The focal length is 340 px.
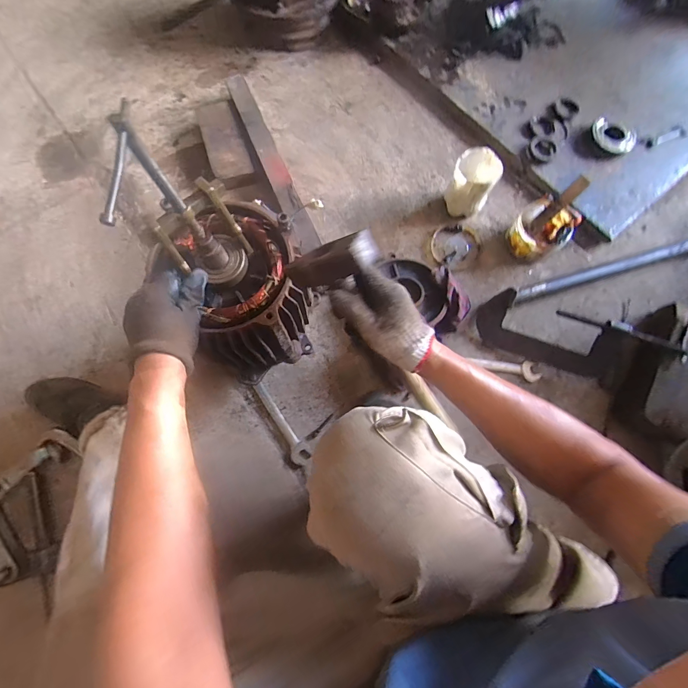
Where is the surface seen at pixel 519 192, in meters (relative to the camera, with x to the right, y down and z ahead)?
(0.431, -0.372, 0.840)

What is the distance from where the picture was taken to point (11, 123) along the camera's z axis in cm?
87.9

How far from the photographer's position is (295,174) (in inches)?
33.96

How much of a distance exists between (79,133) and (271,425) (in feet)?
2.926

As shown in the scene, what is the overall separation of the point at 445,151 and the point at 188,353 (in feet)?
2.696

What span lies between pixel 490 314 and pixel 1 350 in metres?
1.037

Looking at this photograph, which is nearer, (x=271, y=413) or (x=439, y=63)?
(x=271, y=413)

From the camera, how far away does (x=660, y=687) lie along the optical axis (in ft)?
0.481

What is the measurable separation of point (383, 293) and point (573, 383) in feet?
1.889

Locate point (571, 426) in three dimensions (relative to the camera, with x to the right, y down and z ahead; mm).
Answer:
(240, 87, 362)

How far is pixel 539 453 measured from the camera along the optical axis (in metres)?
0.361

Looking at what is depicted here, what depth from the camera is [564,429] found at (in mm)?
355

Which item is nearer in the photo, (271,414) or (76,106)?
(271,414)

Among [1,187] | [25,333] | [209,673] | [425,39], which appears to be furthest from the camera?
[425,39]

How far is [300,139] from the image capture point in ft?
2.891

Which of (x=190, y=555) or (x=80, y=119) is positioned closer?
(x=190, y=555)

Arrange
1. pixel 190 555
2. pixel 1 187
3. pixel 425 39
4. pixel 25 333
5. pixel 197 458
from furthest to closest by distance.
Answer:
1. pixel 425 39
2. pixel 1 187
3. pixel 25 333
4. pixel 197 458
5. pixel 190 555

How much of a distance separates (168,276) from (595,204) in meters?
0.979

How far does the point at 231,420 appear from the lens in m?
0.693

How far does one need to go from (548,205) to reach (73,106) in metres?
1.201

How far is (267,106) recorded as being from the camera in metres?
0.909

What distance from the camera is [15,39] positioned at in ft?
3.069

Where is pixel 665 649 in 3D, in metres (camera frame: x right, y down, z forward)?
(0.182, 0.173, 0.194)
